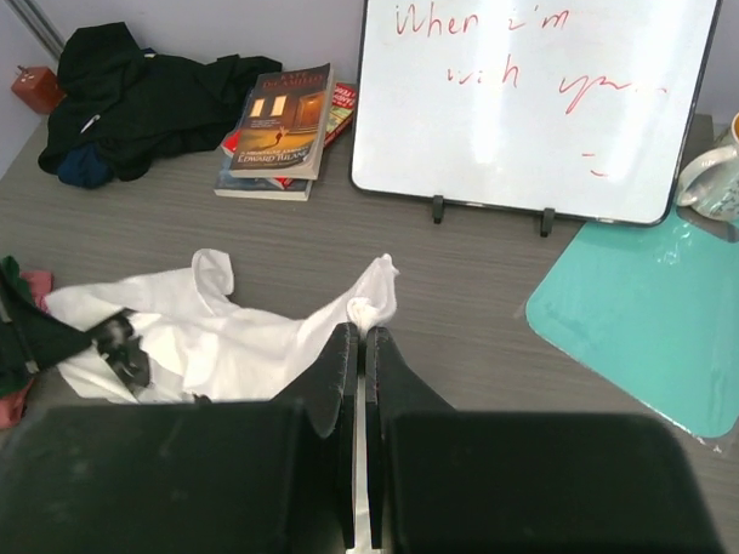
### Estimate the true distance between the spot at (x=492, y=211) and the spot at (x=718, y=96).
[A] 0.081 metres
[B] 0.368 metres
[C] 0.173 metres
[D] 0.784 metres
B

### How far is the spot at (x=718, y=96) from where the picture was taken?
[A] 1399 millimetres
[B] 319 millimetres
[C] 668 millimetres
C

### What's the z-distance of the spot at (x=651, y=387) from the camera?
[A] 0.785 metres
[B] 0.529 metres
B

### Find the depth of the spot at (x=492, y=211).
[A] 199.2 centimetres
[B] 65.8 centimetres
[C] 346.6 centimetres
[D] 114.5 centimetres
B

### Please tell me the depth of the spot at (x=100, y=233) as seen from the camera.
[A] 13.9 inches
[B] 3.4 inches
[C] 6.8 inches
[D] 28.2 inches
D

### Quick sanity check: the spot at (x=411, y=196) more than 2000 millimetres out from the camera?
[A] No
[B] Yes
A

